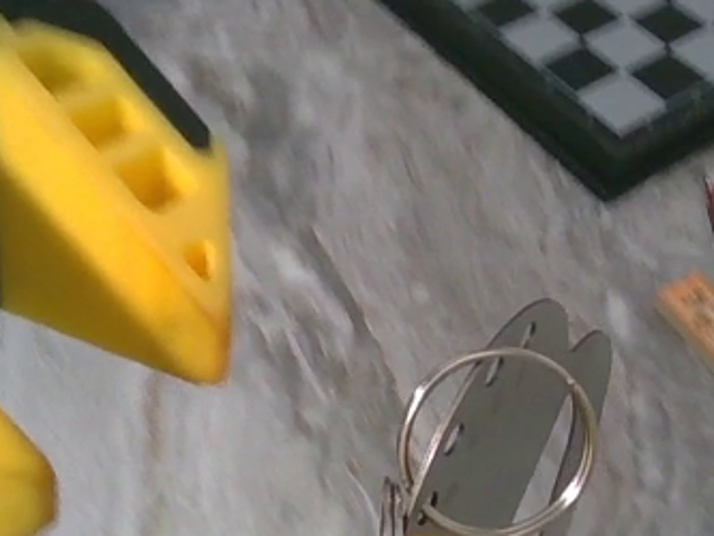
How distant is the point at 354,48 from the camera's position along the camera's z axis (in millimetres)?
640

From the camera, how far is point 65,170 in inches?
5.12

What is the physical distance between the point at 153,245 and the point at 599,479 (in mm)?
348

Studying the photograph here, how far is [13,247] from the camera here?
0.150 metres

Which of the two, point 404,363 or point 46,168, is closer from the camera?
point 46,168

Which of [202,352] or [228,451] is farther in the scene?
[228,451]

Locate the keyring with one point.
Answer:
(417,442)

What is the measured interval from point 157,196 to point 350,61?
1.686ft

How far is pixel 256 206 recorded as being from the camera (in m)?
0.548

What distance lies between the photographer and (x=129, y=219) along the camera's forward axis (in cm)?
12.7

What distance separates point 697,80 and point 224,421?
0.364 meters

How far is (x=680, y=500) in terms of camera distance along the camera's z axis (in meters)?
0.408

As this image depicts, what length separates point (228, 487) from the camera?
1.417 feet

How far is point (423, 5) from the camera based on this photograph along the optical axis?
62.0 cm

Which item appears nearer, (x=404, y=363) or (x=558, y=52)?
(x=404, y=363)

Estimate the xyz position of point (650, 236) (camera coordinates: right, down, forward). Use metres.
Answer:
(0.180, -0.019, 0.508)

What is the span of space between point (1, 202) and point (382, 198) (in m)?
0.408

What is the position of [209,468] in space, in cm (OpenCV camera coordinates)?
(-7.7, 10.5, 43.9)
